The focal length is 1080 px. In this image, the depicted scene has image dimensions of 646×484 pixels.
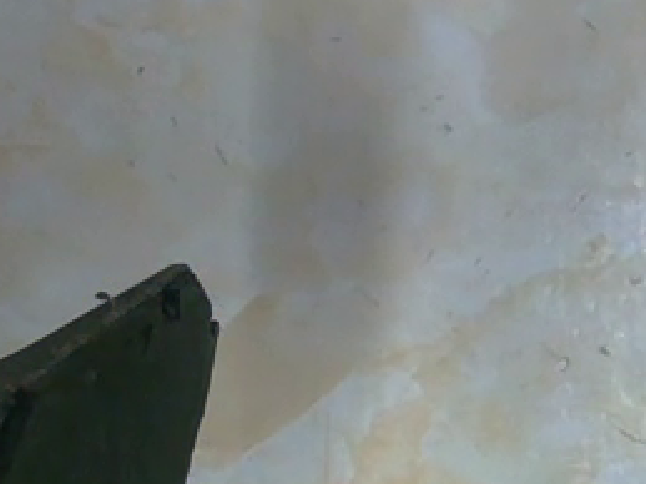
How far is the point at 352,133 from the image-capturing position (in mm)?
219

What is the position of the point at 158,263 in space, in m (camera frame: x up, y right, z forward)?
(-0.004, -0.031, 0.219)

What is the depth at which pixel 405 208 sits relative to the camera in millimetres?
222

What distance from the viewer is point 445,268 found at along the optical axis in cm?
22.5

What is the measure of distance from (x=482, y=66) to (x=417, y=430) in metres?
0.077

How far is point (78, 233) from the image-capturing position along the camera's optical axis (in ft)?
0.713

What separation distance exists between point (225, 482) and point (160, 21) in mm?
92

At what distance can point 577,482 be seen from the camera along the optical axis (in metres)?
0.234

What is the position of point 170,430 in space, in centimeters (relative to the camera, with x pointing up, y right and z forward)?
(-2.3, -1.8, 14.0)

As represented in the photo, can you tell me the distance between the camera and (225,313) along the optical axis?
0.222m

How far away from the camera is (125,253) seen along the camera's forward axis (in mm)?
219

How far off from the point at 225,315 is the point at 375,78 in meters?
0.056

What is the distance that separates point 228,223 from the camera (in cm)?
22.0

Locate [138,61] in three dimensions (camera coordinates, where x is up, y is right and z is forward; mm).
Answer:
(35, -34, 214)

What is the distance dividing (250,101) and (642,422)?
0.359 feet

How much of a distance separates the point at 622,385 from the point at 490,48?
7.9 cm

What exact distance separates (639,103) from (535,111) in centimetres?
2.4

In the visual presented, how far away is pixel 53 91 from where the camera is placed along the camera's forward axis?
0.700 ft
